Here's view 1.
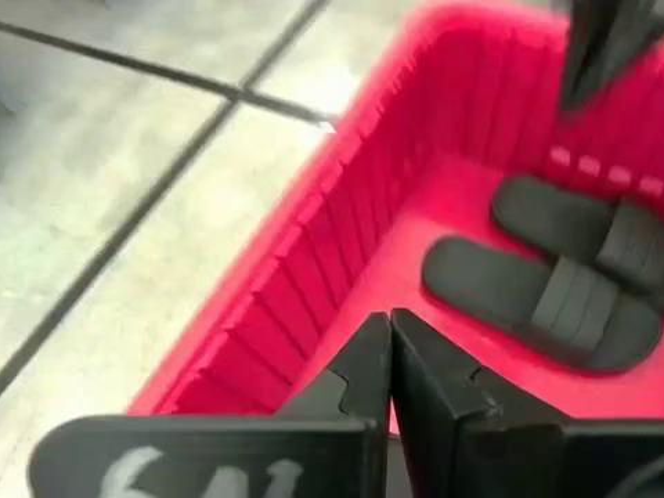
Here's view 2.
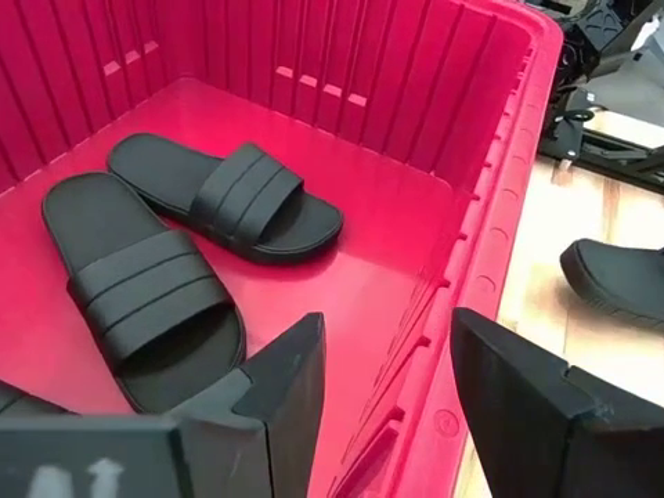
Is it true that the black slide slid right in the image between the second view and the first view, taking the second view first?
Yes
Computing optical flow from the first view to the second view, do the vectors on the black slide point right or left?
Left
